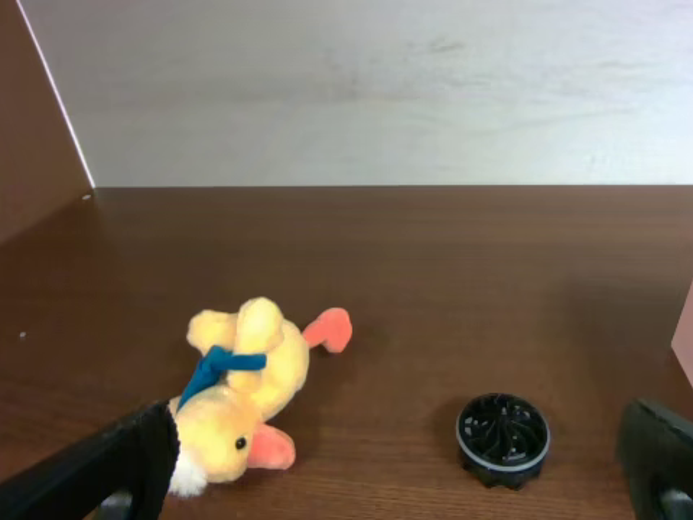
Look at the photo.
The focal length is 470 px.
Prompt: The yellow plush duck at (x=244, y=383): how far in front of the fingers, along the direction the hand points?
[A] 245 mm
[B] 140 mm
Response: B

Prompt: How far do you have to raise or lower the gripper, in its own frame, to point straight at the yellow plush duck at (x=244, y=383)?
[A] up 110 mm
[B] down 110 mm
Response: B

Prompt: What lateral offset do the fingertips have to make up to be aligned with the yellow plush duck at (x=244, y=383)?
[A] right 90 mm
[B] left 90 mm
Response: B

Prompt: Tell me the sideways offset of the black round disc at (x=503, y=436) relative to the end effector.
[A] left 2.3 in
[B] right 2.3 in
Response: B

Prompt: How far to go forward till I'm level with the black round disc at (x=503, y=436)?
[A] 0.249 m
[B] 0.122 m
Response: B

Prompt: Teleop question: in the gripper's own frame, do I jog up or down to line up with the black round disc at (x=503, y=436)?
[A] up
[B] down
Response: B

